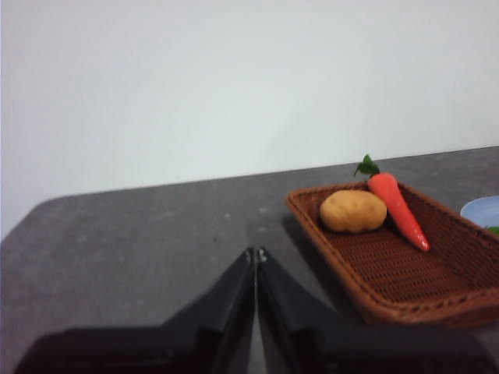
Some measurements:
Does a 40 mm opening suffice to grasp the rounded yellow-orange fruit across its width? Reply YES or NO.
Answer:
NO
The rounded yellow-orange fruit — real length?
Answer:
Somewhere around 91 mm.
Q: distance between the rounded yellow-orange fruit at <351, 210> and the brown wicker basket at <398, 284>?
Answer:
The distance is about 120 mm.
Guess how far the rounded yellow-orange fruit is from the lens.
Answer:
It's about 491 mm away.
